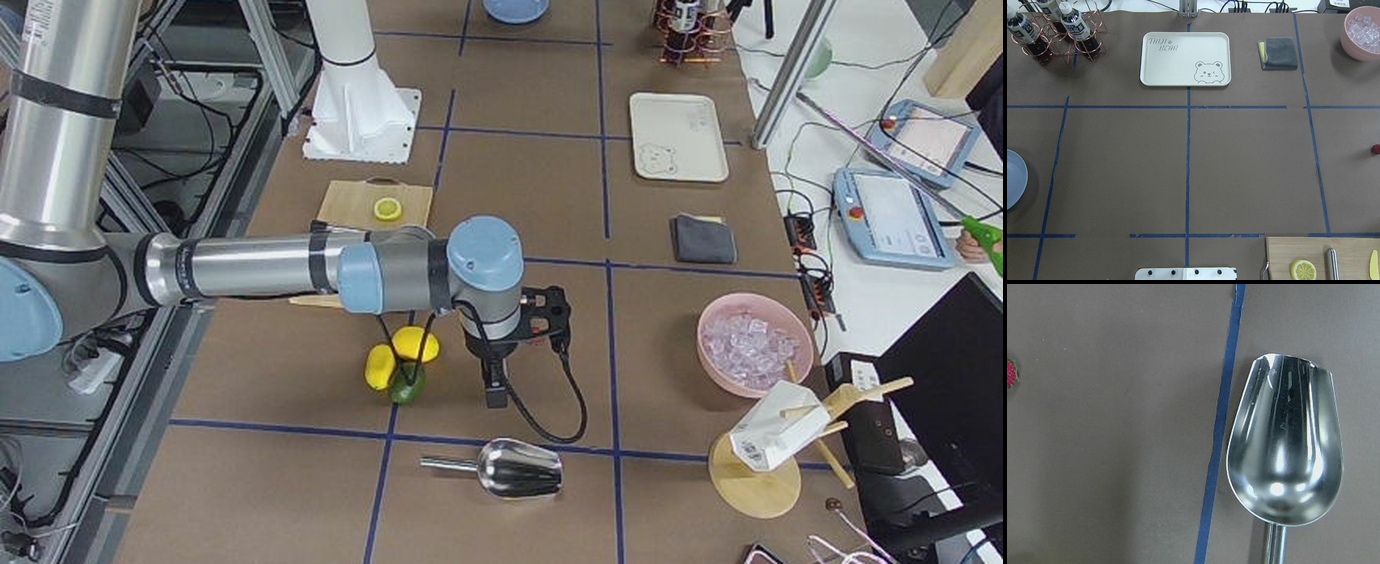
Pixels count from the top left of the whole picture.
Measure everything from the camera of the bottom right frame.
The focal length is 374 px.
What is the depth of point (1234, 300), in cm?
35.4
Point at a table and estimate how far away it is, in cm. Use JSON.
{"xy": [1095, 468], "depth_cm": 35.8}
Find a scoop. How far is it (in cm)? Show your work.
Location: (1287, 451)
Edges: (1225, 463), (1342, 463)
Size in pixels = 1342 − 1225 = 117 px
Physical size ≈ 9.8 cm
Depth = focal length × physical size / size in pixels = 374 × 9.8 / 117 = 31.3 cm
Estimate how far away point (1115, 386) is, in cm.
35.8
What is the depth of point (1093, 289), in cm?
36.0
